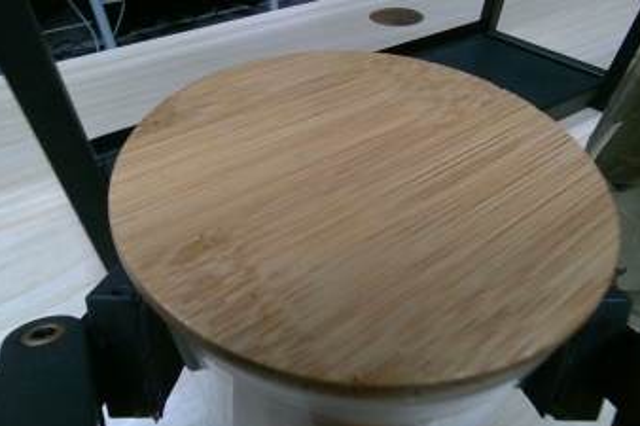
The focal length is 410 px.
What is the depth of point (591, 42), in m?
0.325
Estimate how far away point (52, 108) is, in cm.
9.5
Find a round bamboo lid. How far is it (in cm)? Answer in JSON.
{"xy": [366, 226], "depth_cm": 4.7}
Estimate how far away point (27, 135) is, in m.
0.262
